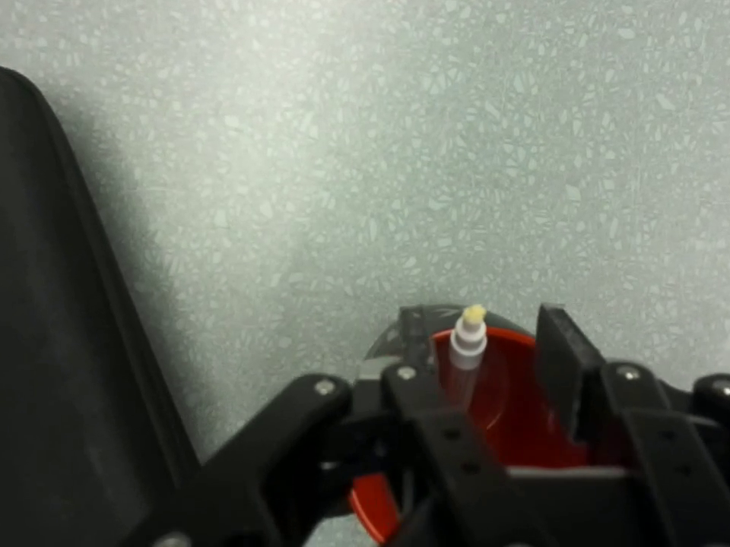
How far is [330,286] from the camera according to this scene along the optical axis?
0.266 meters

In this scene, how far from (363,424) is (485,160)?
17.2 cm

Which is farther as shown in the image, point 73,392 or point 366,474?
point 73,392

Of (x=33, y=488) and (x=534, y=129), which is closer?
(x=33, y=488)

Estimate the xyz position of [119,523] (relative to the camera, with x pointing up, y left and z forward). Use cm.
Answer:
(-9.8, 9.6, 22.1)

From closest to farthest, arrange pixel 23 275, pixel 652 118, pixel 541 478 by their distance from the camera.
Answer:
pixel 541 478, pixel 23 275, pixel 652 118

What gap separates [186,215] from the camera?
262mm

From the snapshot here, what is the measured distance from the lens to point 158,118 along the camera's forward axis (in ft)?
0.842

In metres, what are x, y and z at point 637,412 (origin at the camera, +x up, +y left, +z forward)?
(-0.026, -0.051, 0.103)

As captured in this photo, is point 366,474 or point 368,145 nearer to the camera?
point 366,474

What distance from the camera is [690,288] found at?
0.263 m

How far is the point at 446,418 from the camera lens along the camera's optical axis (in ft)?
0.332

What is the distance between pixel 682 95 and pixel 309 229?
0.594 feet

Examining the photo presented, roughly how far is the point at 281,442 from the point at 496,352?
16.5 cm

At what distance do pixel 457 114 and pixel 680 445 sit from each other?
0.191m

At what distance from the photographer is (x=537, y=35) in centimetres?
24.9

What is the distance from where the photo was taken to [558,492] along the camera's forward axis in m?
0.091

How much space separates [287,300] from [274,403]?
0.154 metres

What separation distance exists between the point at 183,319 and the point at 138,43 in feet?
0.416

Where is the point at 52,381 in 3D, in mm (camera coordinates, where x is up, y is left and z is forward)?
(-41, 118, 214)

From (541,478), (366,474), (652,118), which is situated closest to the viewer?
(541,478)

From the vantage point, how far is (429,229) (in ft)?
0.857

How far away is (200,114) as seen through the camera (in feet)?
0.840
